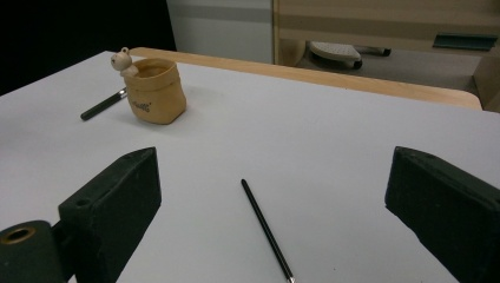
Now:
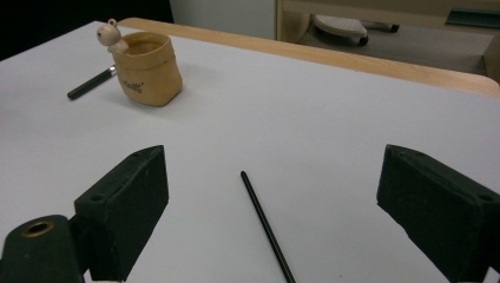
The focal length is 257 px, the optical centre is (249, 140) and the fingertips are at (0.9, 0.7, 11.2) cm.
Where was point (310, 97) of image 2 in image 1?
[305, 113]
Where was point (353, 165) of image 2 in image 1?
[350, 174]
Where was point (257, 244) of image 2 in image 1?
[257, 246]
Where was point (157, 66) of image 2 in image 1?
[164, 87]
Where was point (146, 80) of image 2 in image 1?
[154, 100]
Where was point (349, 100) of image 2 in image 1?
[341, 115]
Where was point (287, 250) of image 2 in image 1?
[287, 251]
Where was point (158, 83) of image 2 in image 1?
[164, 102]
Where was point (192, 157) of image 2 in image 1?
[195, 168]
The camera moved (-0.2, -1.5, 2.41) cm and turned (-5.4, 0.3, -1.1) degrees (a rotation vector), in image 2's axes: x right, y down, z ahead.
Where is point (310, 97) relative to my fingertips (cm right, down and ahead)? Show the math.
In image 1: (305, 113)
Lens distortion: small
With the camera's turn undone = (305, 113) rotated by (5.4, -0.3, 1.1) degrees = (305, 89)
Disparity in y = 89 − 97 = -8 px, too small to triangulate
Estimated depth ≈ 35.1 cm
Right of the camera = (x − centre x) × depth ÷ focal length = (310 − 249) × 35.1 ÷ 257 = 8.3 cm
Down from the camera = (y − centre y) × depth ÷ focal length = (97 − 140) × 35.1 ÷ 257 = -5.9 cm
From the fingertips = (right, down, depth) − fingertips = (8.3, -5.9, 35.1) − (0.9, 0.7, 11.2) = (7.4, -6.6, 23.9) cm
Would the fingertips close on that exact spot? no
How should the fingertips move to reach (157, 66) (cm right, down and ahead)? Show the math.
In image 1: (164, 87)
Lens distortion: small
With the camera's turn undone = (164, 87) rotated by (5.4, -0.3, 1.1) degrees = (162, 59)
Disparity in y = 59 − 66 = -7 px, too small to triangulate
Estimated depth ≈ 31.6 cm
Right of the camera = (x − centre x) × depth ÷ focal length = (157 − 249) × 31.6 ÷ 257 = -11.3 cm
Down from the camera = (y − centre y) × depth ÷ focal length = (66 − 140) × 31.6 ÷ 257 = -9.1 cm
From the fingertips = (right, down, depth) − fingertips = (-11.3, -9.1, 31.6) − (0.9, 0.7, 11.2) = (-12.2, -9.8, 20.4) cm
Would the fingertips close on that exact spot? no
